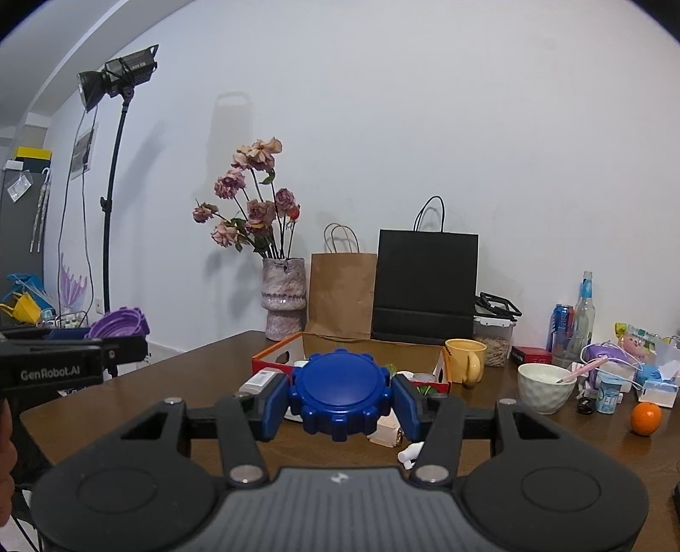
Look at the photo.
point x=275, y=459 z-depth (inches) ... 14.0
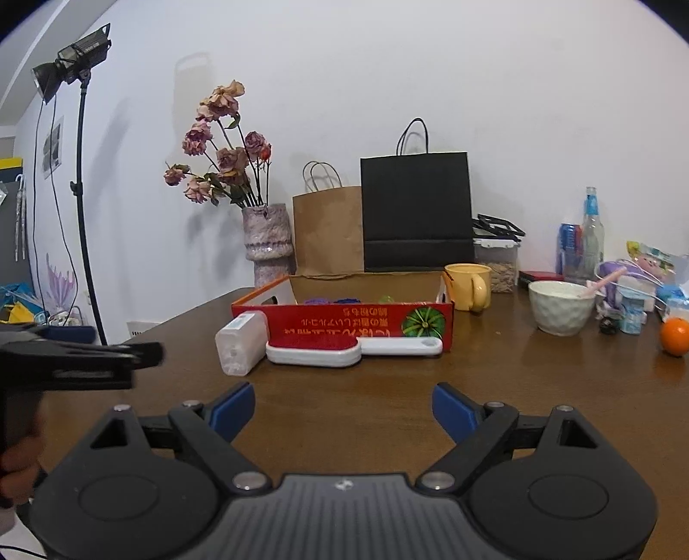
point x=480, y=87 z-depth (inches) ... 24.9
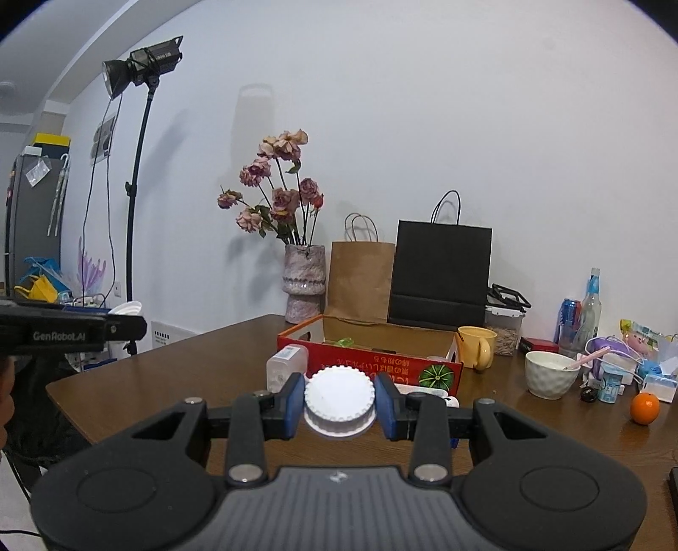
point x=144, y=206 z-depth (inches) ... 53.2
